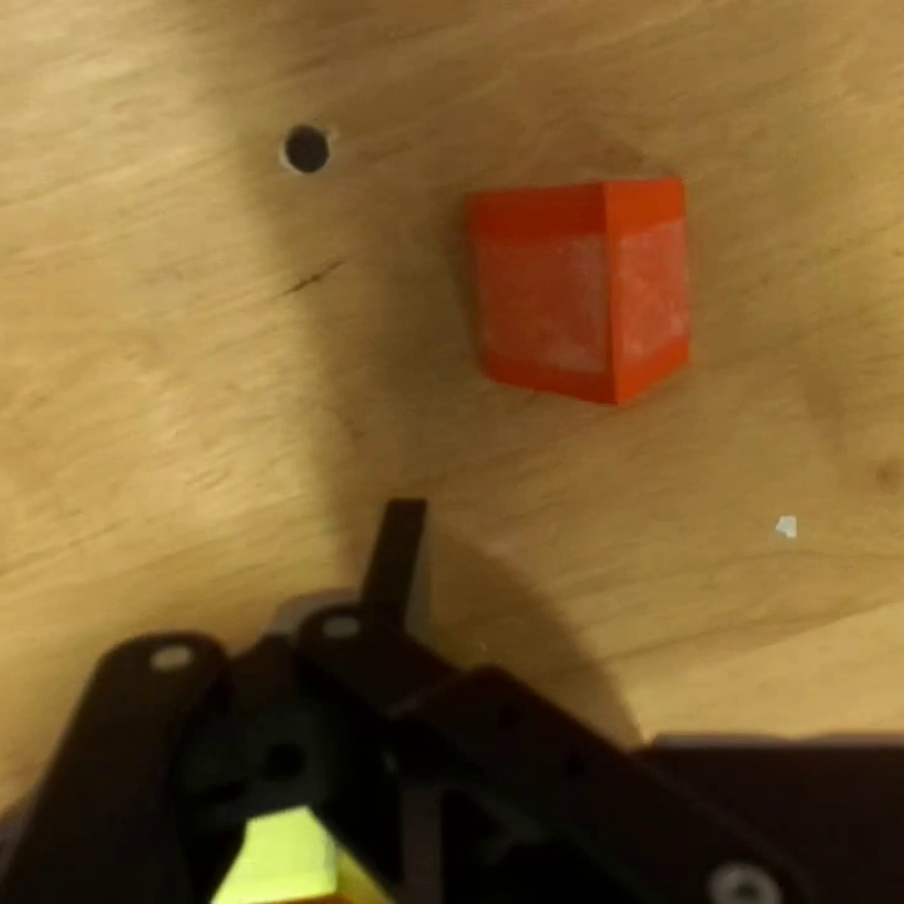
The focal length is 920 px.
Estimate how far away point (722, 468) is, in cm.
21.6
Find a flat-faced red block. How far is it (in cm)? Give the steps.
Position in the image: (581, 265)
Edge pixels: (575, 187), (588, 400)
Size in pixels = √((588 - 575)² + (400 - 187)²) = 213 px
Physical size ≈ 3.9 cm
Distance from the camera = focal length · physical size / size in pixels = 920 · 3.9 / 213 = 16.8 cm
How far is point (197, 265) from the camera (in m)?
0.194
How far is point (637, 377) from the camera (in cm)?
17.6
